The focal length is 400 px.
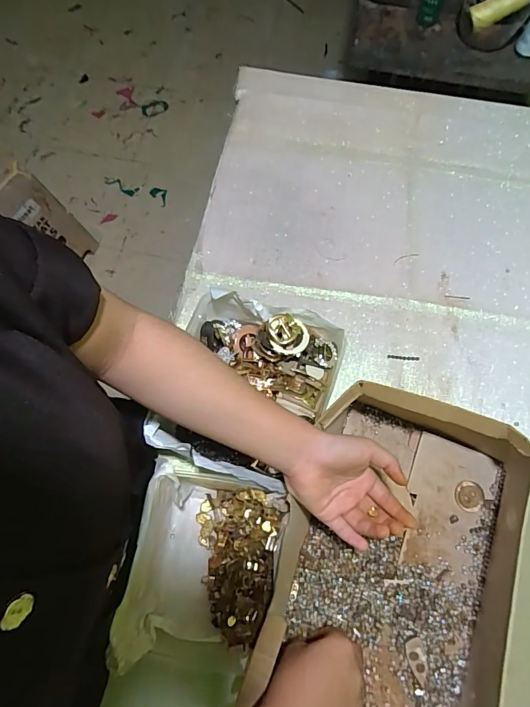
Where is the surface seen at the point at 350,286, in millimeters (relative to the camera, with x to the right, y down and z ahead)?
(127, -100, 578)

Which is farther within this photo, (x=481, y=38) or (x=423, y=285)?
(x=481, y=38)

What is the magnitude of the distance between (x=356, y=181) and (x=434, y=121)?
178 millimetres

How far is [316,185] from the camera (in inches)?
24.82

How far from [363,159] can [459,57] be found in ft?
0.96

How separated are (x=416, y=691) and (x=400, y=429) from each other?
260mm

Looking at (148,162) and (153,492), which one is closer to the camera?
(153,492)

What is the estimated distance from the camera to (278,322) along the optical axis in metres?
0.48

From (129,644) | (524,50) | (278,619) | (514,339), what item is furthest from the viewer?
(524,50)

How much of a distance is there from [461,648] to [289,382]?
0.33 meters

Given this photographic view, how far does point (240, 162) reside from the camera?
64.9cm

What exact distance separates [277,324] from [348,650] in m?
0.32

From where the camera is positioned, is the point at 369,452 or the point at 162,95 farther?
the point at 162,95

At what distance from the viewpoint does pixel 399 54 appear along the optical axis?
0.70m

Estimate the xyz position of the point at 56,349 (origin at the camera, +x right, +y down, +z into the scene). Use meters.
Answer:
(-0.114, -0.003, 0.226)

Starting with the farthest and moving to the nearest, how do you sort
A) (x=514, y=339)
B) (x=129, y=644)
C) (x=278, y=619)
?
1. (x=514, y=339)
2. (x=129, y=644)
3. (x=278, y=619)

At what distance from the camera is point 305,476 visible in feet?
1.23

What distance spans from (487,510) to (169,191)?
145.2cm

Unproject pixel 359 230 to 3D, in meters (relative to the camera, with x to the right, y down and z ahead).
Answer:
(0.147, -0.190, 0.600)

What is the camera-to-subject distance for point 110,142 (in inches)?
61.55

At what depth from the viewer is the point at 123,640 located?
397 millimetres

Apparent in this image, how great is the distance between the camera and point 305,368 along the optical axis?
47.8 centimetres

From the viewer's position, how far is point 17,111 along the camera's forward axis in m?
1.59
